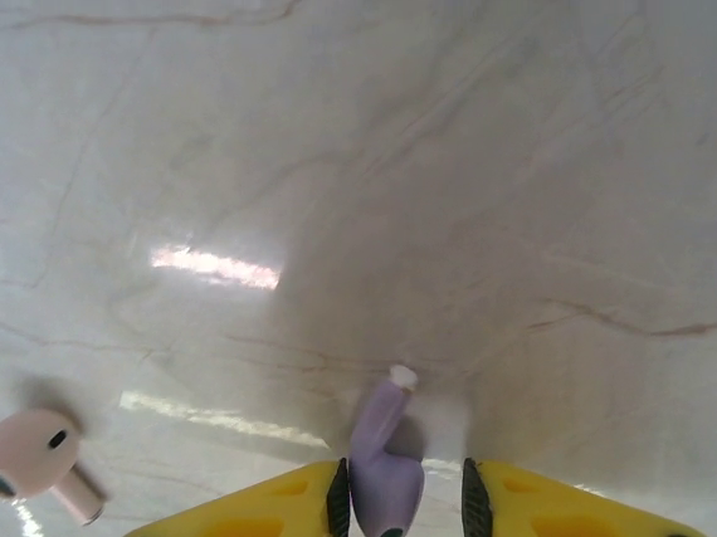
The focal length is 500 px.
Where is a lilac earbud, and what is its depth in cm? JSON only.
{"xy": [386, 481], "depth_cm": 9.0}
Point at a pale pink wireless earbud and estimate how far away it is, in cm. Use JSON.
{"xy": [38, 437], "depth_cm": 9.2}
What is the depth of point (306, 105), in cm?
6.6
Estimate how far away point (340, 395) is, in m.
0.089
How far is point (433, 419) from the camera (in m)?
0.090
